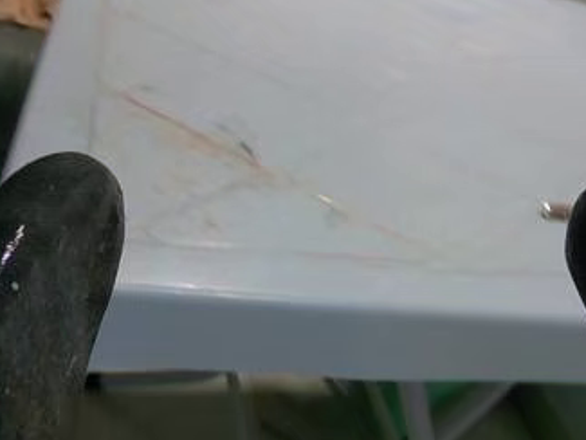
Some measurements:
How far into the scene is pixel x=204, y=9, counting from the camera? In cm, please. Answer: 57.5 cm
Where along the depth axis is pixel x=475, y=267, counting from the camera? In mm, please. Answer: 352 mm
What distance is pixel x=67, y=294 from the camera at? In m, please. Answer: 0.081 m
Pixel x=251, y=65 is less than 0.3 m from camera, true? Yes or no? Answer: No
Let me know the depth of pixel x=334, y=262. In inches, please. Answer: 12.8 in
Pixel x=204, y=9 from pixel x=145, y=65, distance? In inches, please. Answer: 5.9 in
